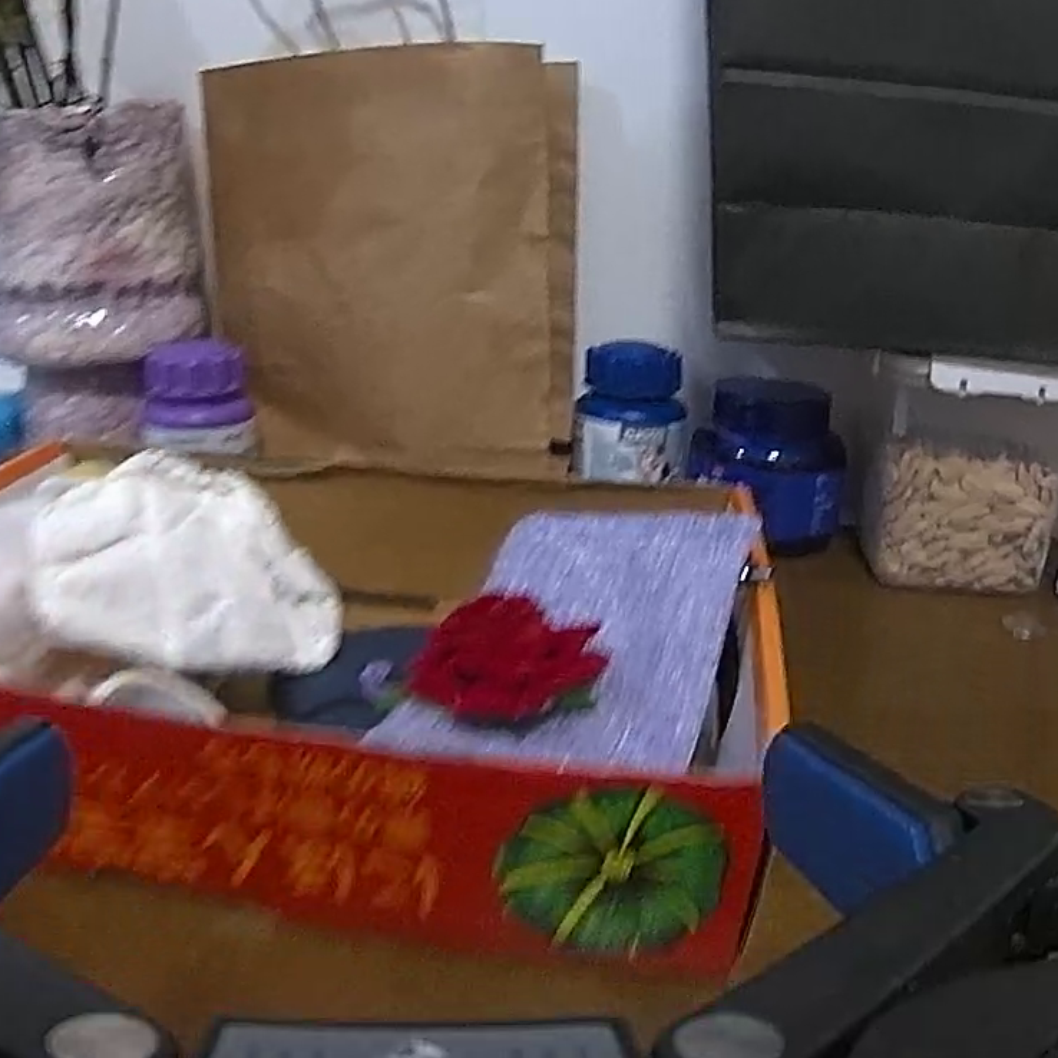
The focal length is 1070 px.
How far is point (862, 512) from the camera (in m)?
0.539
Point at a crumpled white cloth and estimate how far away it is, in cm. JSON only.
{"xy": [175, 578], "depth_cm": 34.7}
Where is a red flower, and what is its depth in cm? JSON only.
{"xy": [505, 664], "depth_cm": 31.2}
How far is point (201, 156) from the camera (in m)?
0.622
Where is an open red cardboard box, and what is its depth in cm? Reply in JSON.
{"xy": [275, 843], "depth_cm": 27.1}
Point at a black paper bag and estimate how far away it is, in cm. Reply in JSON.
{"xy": [964, 48], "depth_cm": 41.7}
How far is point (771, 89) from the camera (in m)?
0.446
